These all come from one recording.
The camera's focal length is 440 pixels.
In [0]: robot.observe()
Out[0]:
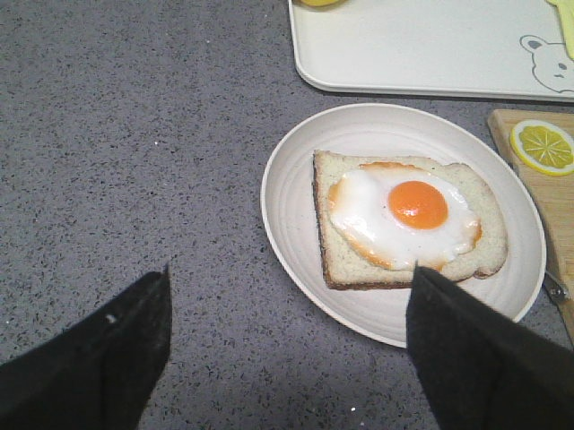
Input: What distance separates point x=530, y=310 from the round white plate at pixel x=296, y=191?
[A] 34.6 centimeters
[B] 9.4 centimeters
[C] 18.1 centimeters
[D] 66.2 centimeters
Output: C
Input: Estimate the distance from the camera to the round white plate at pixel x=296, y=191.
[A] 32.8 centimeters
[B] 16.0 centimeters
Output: A
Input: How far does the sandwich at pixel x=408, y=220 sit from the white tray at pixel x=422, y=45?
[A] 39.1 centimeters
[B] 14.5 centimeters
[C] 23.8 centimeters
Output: C
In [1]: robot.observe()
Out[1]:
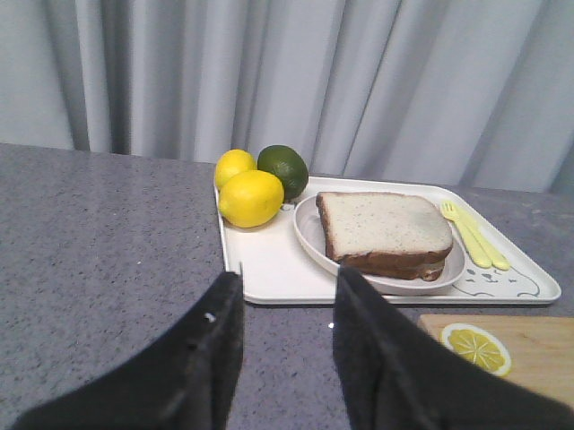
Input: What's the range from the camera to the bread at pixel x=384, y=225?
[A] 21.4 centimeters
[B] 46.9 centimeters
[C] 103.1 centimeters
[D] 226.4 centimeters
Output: B
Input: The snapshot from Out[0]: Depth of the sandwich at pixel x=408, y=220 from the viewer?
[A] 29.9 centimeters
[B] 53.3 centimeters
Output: A
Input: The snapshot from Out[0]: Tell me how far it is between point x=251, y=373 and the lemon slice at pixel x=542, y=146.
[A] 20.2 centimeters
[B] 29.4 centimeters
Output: B
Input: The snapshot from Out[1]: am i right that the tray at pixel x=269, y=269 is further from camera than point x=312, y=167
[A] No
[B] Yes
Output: A
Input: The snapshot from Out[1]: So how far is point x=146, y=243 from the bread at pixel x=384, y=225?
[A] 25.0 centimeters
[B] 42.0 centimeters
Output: A
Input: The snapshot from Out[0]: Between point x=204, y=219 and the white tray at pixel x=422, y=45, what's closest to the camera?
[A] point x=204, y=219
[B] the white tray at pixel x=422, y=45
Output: A
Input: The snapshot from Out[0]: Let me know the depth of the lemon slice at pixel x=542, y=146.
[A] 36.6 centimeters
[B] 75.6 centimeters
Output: A
